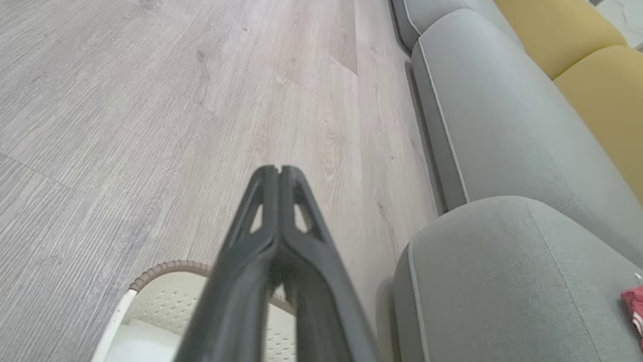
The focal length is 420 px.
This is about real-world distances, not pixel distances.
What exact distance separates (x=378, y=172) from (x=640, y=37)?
1740mm

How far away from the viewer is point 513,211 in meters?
0.691

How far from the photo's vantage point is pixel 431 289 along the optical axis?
0.707 m

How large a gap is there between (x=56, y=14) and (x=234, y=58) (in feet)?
1.318

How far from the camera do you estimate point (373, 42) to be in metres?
1.721

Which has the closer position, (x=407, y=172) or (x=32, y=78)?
(x=32, y=78)

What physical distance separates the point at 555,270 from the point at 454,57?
1063mm

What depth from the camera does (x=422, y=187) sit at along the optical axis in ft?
4.064

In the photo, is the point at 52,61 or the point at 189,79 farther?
the point at 189,79

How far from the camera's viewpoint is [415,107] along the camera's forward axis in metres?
1.597

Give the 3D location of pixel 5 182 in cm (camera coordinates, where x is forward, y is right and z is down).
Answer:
(50.3, -40.5, 0.4)

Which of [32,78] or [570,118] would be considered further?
[570,118]

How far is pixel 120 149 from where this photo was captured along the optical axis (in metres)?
0.641

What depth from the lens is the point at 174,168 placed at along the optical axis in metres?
0.691

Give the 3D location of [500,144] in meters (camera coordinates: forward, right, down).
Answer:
(1.114, 0.465, -0.099)

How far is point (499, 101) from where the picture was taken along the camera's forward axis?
120.8 centimetres

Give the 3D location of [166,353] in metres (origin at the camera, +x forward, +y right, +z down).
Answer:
(0.470, -0.172, 0.190)

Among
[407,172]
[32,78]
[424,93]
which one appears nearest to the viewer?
[32,78]

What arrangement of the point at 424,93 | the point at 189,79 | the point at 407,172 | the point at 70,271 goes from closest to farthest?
the point at 70,271 < the point at 189,79 < the point at 407,172 < the point at 424,93

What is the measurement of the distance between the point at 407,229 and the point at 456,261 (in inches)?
14.29

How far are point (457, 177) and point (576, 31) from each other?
124.4cm

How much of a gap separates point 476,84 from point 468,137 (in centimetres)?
21.1

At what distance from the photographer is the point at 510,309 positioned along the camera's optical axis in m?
0.593
